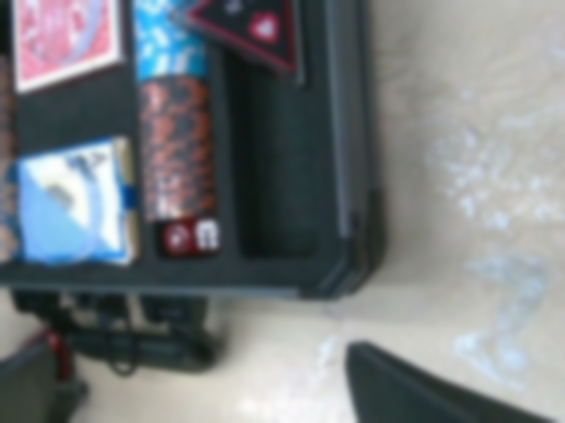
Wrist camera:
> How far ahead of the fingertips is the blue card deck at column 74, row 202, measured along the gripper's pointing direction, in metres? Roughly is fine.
0.14
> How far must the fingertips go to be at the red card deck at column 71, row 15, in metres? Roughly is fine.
0.23
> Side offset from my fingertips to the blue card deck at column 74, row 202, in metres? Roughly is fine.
0.07 left
